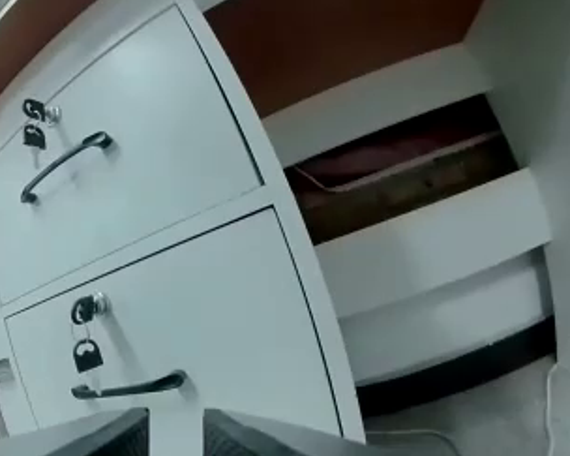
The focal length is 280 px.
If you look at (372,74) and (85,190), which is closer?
(85,190)

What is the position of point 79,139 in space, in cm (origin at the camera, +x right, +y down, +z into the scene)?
(-16.7, -8.3, 19.6)

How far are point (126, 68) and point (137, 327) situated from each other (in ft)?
0.698

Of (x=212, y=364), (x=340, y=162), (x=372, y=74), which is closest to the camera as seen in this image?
(x=212, y=364)

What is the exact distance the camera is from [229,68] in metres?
0.187

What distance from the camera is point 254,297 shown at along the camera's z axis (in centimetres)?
17.1

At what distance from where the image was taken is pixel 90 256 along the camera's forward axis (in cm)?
18.5

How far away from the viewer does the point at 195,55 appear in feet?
0.625

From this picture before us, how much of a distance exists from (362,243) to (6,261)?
576mm

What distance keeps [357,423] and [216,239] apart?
0.145 metres

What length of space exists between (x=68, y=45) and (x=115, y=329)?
28.6cm

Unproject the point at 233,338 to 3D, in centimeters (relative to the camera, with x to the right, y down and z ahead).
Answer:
(-3.0, 7.0, 17.0)

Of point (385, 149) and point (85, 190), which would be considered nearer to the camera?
point (85, 190)

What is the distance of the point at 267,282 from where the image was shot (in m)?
0.172

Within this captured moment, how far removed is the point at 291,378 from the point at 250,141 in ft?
0.487

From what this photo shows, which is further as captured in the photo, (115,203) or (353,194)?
(353,194)

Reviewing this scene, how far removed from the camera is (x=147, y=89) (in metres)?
0.193

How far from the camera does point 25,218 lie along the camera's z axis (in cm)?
19.7

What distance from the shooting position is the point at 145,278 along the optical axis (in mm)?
179

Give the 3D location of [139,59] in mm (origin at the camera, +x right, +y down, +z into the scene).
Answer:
(-106, -143, 197)

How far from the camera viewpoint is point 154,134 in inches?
7.43

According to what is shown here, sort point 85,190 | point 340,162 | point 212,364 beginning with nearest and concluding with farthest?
point 212,364 → point 85,190 → point 340,162

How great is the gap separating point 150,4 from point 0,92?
225mm
